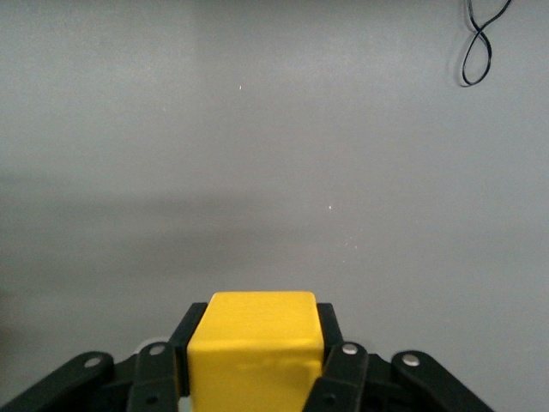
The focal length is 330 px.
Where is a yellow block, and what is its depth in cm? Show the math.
Location: (256, 347)
Edges: (187, 351), (322, 351)
Size in pixels = 322 - 187 = 135 px
True size ≈ 4.7 cm
Depth = focal length × true size / size in pixels = 330 × 4.7 / 135 = 11.5 cm
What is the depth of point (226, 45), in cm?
47.8
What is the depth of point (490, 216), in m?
0.552
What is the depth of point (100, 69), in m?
0.488
